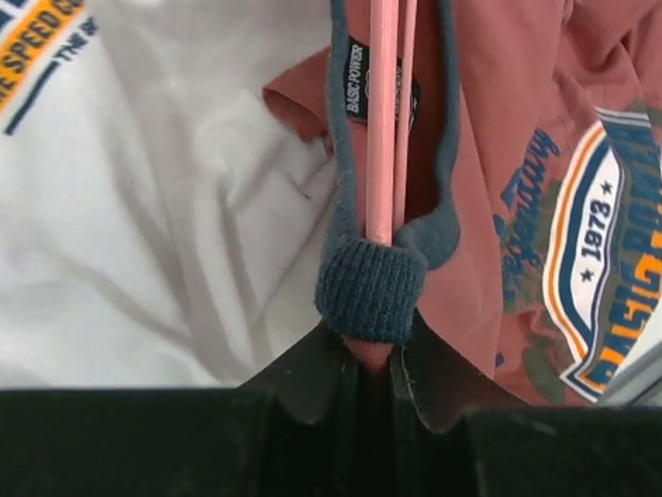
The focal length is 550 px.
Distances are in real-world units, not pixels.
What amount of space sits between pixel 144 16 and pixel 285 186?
10.5 centimetres

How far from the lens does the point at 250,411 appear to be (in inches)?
1.59

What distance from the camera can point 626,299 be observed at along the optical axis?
0.954 feet

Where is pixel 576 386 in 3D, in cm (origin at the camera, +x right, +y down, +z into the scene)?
(13.1, 7.4, 28.6)

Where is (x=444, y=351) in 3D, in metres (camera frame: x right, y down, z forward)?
(0.020, 0.018, 0.097)

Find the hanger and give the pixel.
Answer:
[382, 57]

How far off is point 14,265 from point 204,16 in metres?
0.153

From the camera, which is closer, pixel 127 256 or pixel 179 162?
pixel 127 256

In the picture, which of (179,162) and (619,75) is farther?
(619,75)

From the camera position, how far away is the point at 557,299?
0.931 feet

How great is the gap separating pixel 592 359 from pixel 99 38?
27.1 centimetres

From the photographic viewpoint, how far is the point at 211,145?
0.947 feet

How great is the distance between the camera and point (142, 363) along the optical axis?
202mm

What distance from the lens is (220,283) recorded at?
256 mm

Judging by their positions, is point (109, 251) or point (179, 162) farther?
point (179, 162)

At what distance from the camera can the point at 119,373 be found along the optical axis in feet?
0.667

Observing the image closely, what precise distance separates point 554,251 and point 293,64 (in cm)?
17.6

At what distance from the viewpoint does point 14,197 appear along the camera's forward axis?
19.5 cm
